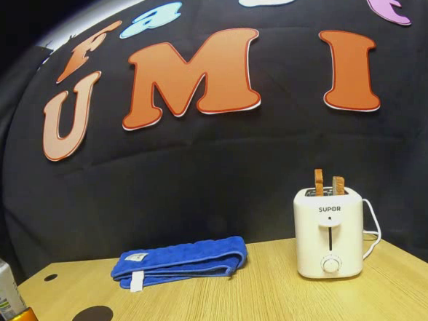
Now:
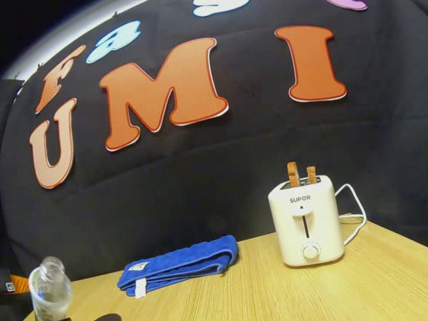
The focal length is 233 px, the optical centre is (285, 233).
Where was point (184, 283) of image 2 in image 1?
[186, 282]
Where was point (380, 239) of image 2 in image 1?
[396, 259]
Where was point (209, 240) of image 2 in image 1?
[215, 239]
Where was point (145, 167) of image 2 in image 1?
[160, 153]
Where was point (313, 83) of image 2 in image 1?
[349, 91]
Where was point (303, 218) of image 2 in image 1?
[329, 229]
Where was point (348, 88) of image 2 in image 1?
[382, 101]
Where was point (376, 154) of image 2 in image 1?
[398, 172]
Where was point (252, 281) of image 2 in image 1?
[263, 288]
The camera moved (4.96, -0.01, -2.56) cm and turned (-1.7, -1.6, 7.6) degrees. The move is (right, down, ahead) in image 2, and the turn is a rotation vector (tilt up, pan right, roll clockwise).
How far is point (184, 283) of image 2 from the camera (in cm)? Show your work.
Match in image 1: (186, 282)
Lens distortion: too large to triangulate
Depth by eye: about 48.6 cm
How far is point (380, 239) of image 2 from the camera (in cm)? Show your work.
Match in image 1: (396, 259)
Lens distortion: too large to triangulate
Depth by eye: about 48.8 cm
